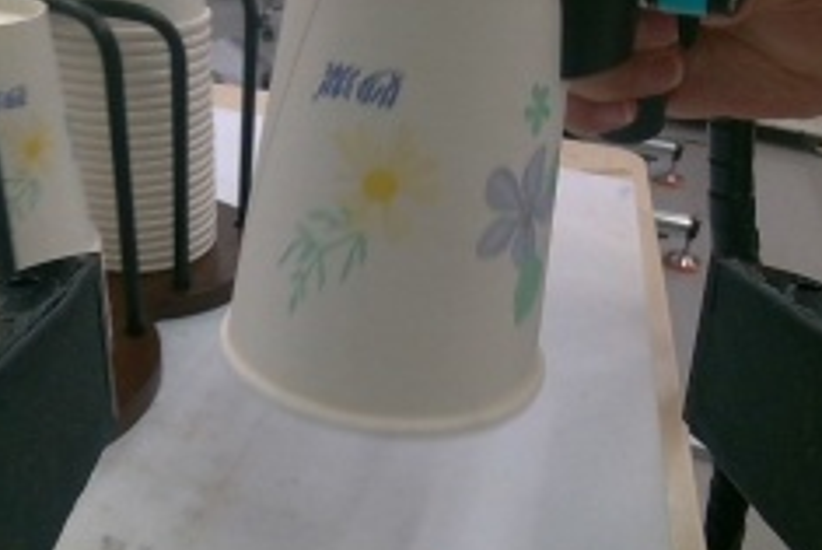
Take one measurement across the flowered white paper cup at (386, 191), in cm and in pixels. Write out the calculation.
Real span ~ 5.8 cm
Opposite edges: (253, 177), (552, 210)
Apparent span = sqrt((552 - 253)**2 + (210 - 177)**2) = 301 px
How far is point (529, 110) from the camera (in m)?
0.132
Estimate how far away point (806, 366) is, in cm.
7.0
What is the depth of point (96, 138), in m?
0.271
